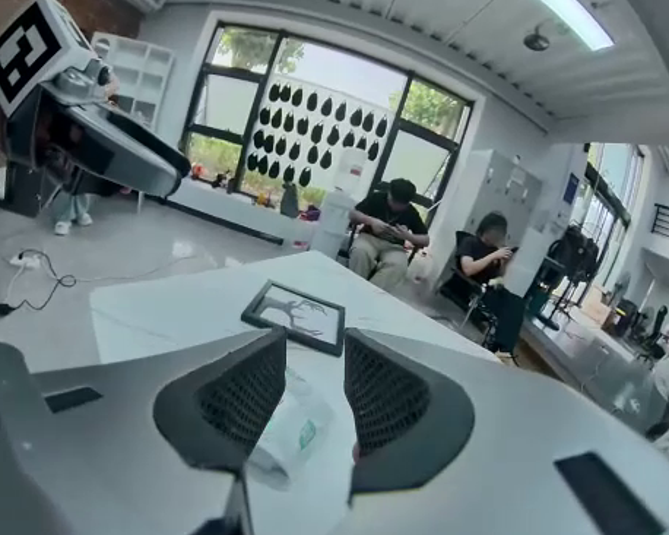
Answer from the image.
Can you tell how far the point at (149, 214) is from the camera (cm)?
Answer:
About 197.1 centimeters.
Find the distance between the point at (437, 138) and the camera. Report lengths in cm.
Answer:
240.4 centimeters from the camera.
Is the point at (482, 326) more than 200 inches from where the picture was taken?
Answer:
no
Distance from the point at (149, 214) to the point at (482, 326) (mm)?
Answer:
3935 millimeters
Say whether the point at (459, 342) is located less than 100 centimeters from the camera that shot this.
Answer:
yes
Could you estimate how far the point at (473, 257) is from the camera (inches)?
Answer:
70.0 inches from the camera.
